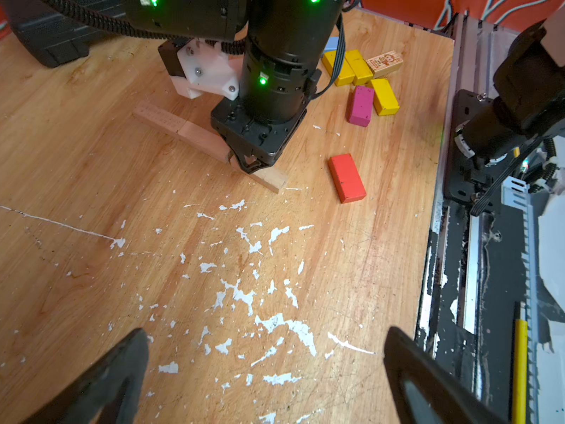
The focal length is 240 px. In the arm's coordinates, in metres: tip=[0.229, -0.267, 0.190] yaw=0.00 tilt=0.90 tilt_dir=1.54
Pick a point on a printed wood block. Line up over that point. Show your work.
Printed wood block: pixel (383, 63)
Where the gripper would land: (260, 328)
Gap right in the image ≈ 0.200 m
Gap up in the image ≈ 0.370 m
Image right, in the arm's axes = (cos(yaw), sin(yaw)) = (cos(0.00), sin(0.00)) = (1.000, 0.000)
Image up, in the arm's axes = (-sin(yaw), cos(yaw)) = (0.000, 1.000)
Move = gap right × image right + gap up × image up = 0.200 × (1.000, 0.000) + 0.370 × (0.000, 1.000) = (0.200, 0.370) m
Target = tip + move = (0.229, -0.267) + (0.200, 0.370) = (0.429, 0.103) m
Distance to move = √(0.200² + 0.370²) = 0.421 m
Lined up already (within 0.02 m)? 0.421 ≥ 0.02, so no
